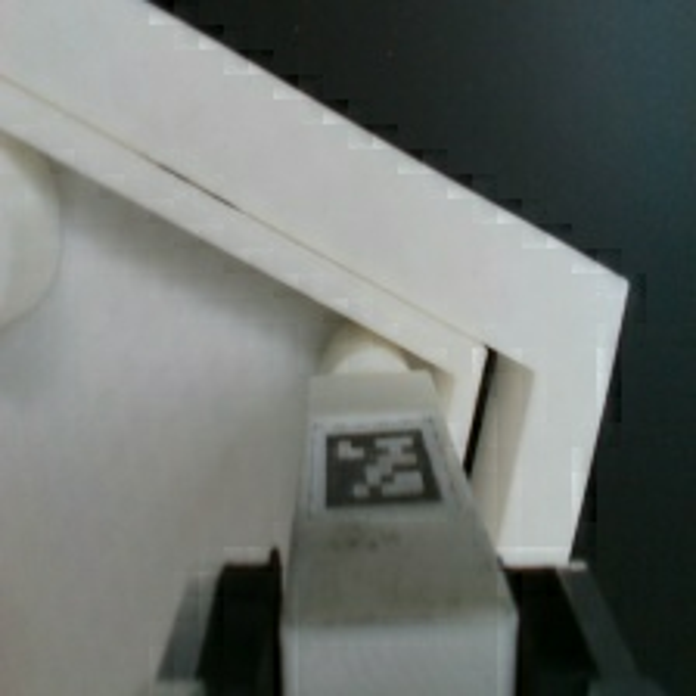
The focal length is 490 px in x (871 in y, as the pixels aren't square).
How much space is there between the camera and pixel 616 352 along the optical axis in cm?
15.9

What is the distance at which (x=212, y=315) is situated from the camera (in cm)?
15.4

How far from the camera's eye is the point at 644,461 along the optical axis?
16.4cm

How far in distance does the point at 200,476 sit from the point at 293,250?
2.44 inches

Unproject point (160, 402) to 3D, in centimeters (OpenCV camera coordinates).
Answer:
(-6.1, 1.1, 15.7)

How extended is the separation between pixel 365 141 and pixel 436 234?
2.2 cm

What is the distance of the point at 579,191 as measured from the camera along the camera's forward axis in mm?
153

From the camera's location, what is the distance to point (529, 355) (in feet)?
0.42

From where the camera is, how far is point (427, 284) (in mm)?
126

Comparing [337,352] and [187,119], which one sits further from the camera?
[337,352]

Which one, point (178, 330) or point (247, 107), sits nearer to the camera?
point (247, 107)

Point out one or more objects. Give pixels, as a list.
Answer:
- leg (383, 498)

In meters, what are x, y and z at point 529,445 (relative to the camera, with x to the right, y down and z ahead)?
(0.047, 0.015, 0.131)

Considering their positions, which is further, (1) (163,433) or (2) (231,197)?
(1) (163,433)

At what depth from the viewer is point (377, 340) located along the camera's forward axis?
5.35 inches

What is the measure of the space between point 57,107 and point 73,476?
0.236 ft

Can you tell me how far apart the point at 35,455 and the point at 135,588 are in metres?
0.04

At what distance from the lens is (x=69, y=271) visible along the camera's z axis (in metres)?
0.15
